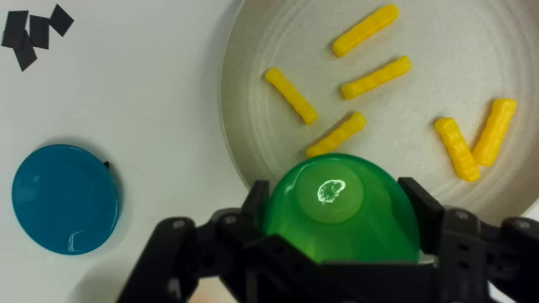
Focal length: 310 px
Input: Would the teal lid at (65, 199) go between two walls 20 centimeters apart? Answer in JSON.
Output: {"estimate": true}
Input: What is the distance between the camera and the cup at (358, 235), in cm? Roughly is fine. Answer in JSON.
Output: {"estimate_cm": 14}
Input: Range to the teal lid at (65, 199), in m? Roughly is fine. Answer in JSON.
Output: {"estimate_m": 0.27}
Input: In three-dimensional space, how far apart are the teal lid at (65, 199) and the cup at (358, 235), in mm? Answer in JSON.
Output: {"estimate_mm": 260}
